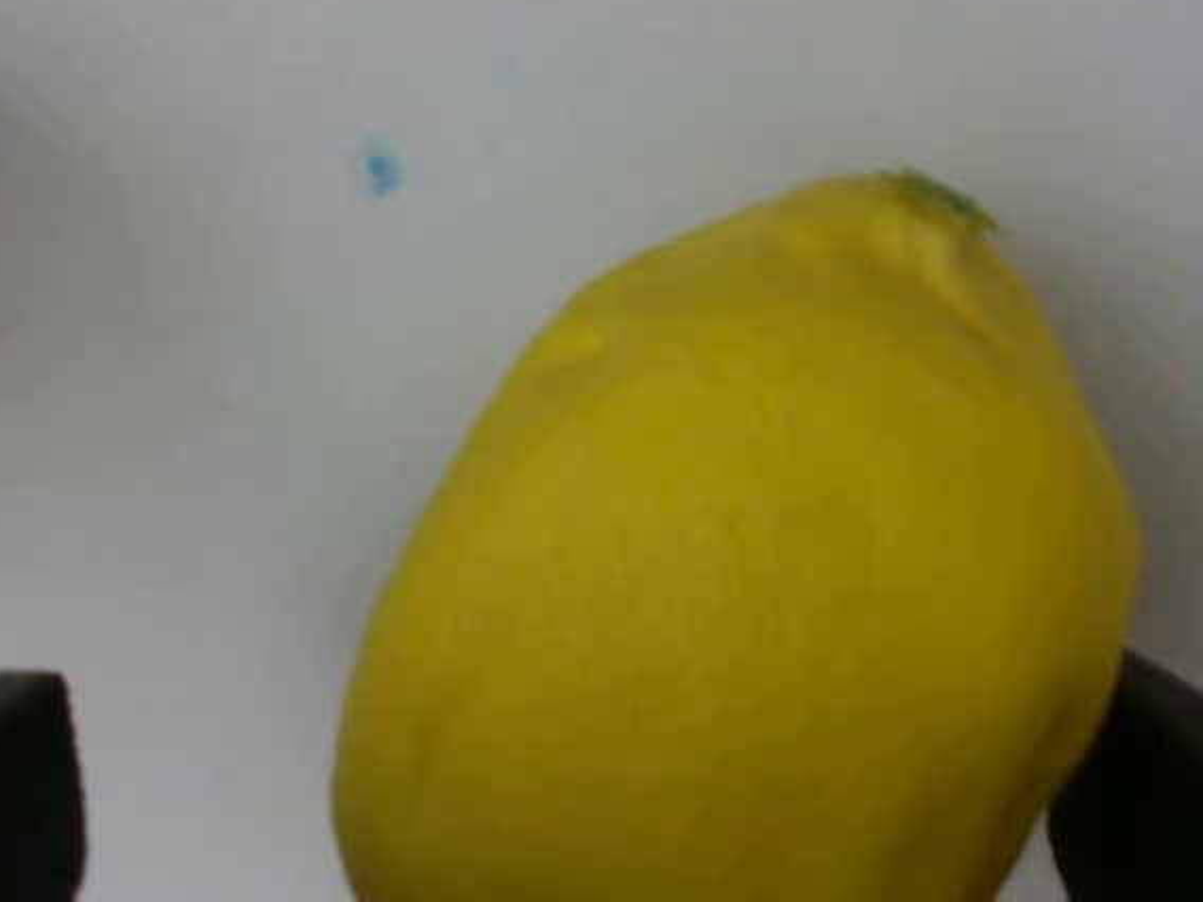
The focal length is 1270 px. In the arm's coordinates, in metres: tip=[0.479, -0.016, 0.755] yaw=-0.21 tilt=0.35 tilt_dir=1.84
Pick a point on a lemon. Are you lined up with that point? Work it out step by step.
Lemon: pixel (759, 596)
Spot straight below the gripper: (574, 730)
Error right in the picture ≈ 0.017 m
Error up in the picture ≈ 0.018 m
Picture right, in the arm's axes = (cos(yaw), sin(yaw)) = (cos(-0.21), sin(-0.21)) = (0.978, -0.208)
Picture up, in the arm's axes = (-sin(yaw), cos(yaw)) = (0.208, 0.978)
Move = error right * picture right + error up * picture up = 0.017 * (0.978, -0.208) + 0.018 * (0.208, 0.978) = (0.020, 0.014) m
Goal = tip + move = (0.479, -0.016) + (0.020, 0.014) = (0.499, -0.002) m
Distance to move = sqrt(0.020^2 + 0.014^2) = 0.024 m
Lined up (within 0.02 m)? 0.024 >= 0.02, so no
